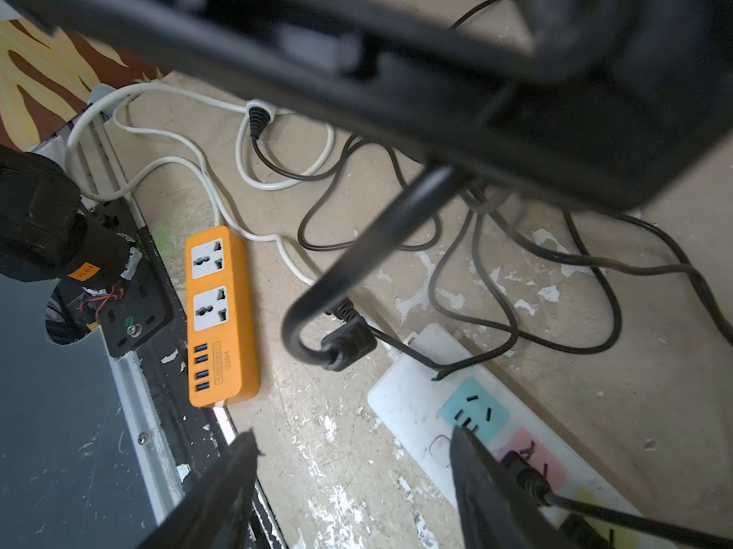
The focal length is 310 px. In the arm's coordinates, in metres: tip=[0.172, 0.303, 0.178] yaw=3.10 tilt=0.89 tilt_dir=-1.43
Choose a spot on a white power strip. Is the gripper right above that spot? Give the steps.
White power strip: at (413, 399)
Going straight down, the gripper lands at: (393, 430)
Offset right in the picture ≈ 0.015 m
Offset up in the picture ≈ 0.020 m
Picture right, in the arm's axes = (cos(yaw), sin(yaw)) = (cos(3.10), sin(3.10)) = (-0.999, 0.042)
Picture up, in the arm's axes = (-sin(yaw), cos(yaw)) = (-0.042, -0.999)
Move = offset right × picture right + offset up × picture up = 0.015 × (-0.999, 0.042) + 0.020 × (-0.042, -0.999) = (-0.016, -0.019) m
New position = tip + move = (0.172, 0.303) + (-0.016, -0.019) = (0.156, 0.284) m
Length of the move = √((-0.016)² + (-0.019)²) = 0.025 m
Lined up (within 0.02 m)? 0.025 ≥ 0.02, so no
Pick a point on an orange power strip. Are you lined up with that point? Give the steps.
Orange power strip: at (218, 318)
Going straight down, the gripper lands at: (393, 430)
Offset right in the picture ≈ -0.154 m
Offset up in the picture ≈ 0.083 m
Picture right, in the arm's axes = (cos(yaw), sin(yaw)) = (cos(3.10), sin(3.10)) = (-0.999, 0.042)
Picture up, in the arm's axes = (-sin(yaw), cos(yaw)) = (-0.042, -0.999)
Move = offset right × picture right + offset up × picture up = -0.154 × (-0.999, 0.042) + 0.083 × (-0.042, -0.999) = (0.150, -0.089) m
New position = tip + move = (0.172, 0.303) + (0.150, -0.089) = (0.322, 0.214) m
Length of the move = √(0.150² + (-0.089)²) = 0.174 m
Lined up (within 0.02 m)? 0.174 ≥ 0.02, so no
